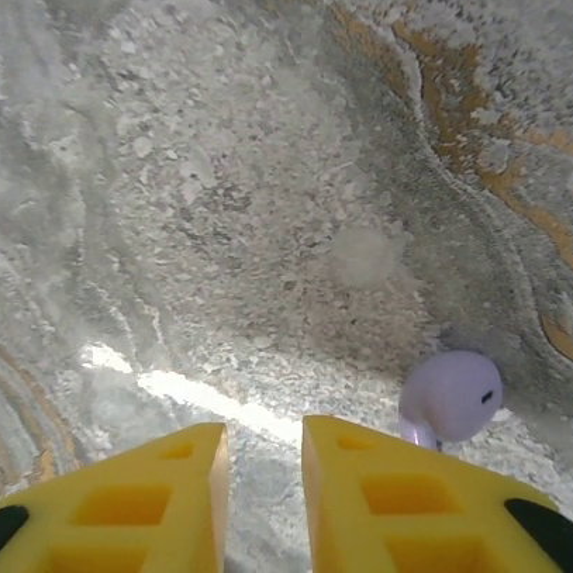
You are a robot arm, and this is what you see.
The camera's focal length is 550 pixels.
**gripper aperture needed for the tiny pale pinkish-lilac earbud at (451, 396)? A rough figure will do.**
2 centimeters

